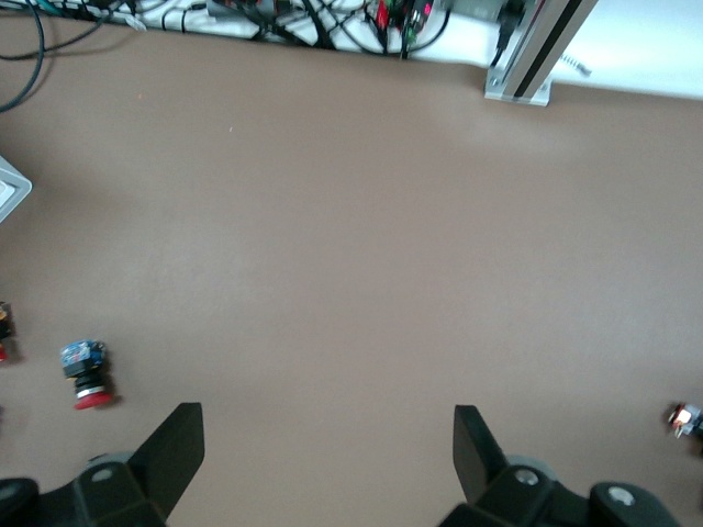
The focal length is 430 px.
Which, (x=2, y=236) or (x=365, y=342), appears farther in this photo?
(x=2, y=236)

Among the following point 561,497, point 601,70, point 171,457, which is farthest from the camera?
point 601,70

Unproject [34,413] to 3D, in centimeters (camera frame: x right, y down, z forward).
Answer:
(-39.3, 17.8, 51.8)

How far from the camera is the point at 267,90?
56.1 cm

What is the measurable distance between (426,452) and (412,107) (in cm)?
42.4

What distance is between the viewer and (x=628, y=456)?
0.477 m

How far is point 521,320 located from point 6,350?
0.638 meters

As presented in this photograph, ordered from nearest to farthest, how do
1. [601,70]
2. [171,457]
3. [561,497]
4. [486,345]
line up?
[561,497] < [171,457] < [486,345] < [601,70]

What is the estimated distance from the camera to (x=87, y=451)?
0.508m

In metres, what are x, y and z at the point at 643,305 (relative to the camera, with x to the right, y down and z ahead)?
(0.340, 0.044, 0.498)

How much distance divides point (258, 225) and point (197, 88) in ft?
0.691

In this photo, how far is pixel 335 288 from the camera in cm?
52.0

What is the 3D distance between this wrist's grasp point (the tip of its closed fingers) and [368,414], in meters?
0.352

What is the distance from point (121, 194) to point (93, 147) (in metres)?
0.080

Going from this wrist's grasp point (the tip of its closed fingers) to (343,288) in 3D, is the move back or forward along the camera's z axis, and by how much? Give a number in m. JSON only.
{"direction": "forward", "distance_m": 0.356}

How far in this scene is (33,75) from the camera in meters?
0.581

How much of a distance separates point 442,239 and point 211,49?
0.403 meters

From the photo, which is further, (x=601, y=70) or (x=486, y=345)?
(x=601, y=70)

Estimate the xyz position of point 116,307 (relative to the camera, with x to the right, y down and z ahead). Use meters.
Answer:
(-0.299, 0.050, 0.531)

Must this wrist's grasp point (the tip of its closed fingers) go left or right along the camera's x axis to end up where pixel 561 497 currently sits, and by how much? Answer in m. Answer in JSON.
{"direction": "right", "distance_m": 0.061}

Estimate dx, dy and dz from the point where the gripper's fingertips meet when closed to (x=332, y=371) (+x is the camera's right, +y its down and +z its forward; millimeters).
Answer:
(-17, 61, 343)

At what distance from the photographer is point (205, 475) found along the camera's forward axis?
497 mm

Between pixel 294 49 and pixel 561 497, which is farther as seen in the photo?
pixel 294 49

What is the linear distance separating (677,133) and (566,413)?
0.371 meters

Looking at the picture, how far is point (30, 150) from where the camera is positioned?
568mm

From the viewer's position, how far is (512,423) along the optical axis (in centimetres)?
48.8

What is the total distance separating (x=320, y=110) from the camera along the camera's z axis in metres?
0.553
